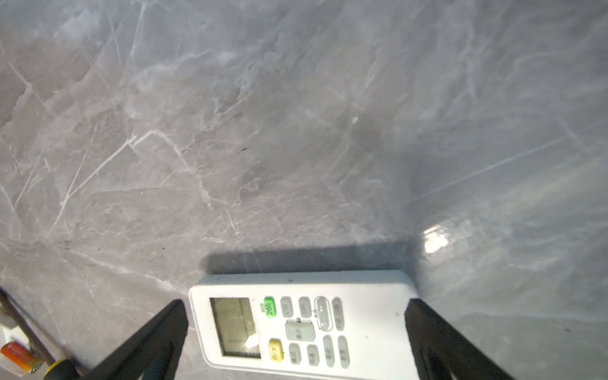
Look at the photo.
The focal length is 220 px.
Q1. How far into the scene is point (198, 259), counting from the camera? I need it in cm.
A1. About 15 cm from the camera.

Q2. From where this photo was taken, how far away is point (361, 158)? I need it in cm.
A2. Its depth is about 11 cm.

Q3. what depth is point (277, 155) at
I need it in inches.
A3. The depth is 5 in.

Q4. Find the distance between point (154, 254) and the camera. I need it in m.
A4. It's 0.16 m away.

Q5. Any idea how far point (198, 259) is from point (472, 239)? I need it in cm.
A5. 16 cm

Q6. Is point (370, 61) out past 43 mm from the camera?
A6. yes

